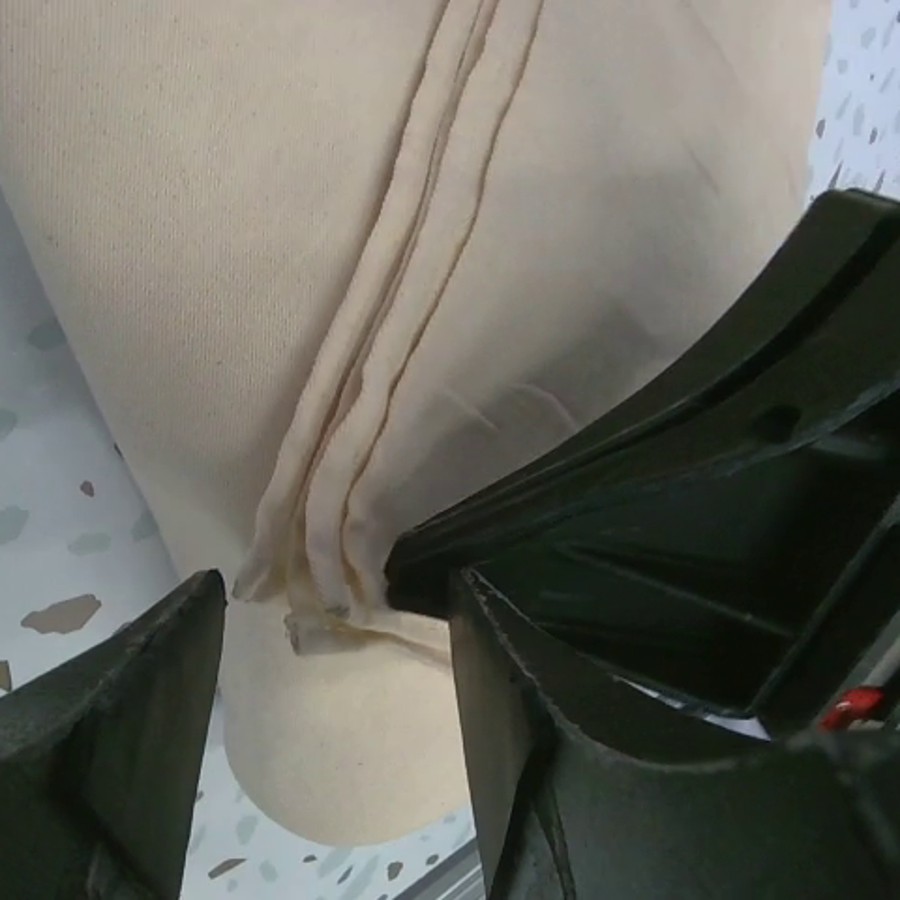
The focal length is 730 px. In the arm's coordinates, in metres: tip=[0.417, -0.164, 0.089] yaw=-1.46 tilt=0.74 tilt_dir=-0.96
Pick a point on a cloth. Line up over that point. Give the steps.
Cloth: at (359, 248)
Spot straight below the gripper: (297, 543)
Offset right in the picture ≈ 0.029 m
Offset up in the picture ≈ 0.056 m
Picture right, in the arm's axes = (cos(yaw), sin(yaw)) = (cos(-1.46), sin(-1.46)) = (0.111, -0.994)
Picture up, in the arm's axes = (-sin(yaw), cos(yaw)) = (0.994, 0.111)
Move = offset right × picture right + offset up × picture up = 0.029 × (0.111, -0.994) + 0.056 × (0.994, 0.111) = (0.059, -0.023) m
New position = tip + move = (0.417, -0.164) + (0.059, -0.023) = (0.476, -0.187) m
Distance to move = √(0.059² + (-0.023)²) = 0.063 m
Lined up before the move (within 0.02 m)? 0.063 ≥ 0.02, so no
